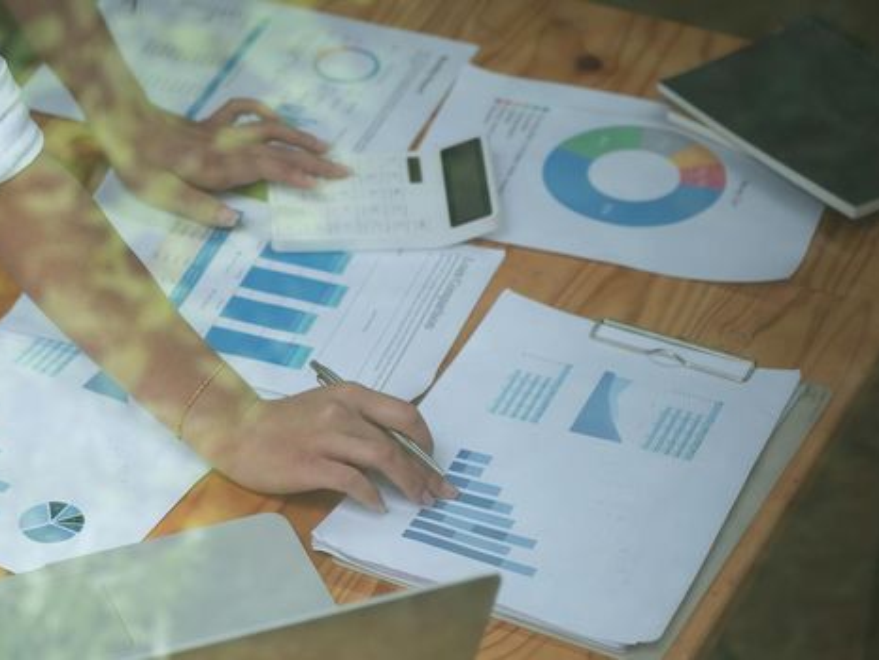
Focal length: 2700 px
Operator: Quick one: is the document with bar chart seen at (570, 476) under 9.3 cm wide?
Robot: no
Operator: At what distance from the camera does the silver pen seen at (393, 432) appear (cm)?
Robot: 172.7 cm
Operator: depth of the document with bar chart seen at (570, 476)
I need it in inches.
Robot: 67.9 in
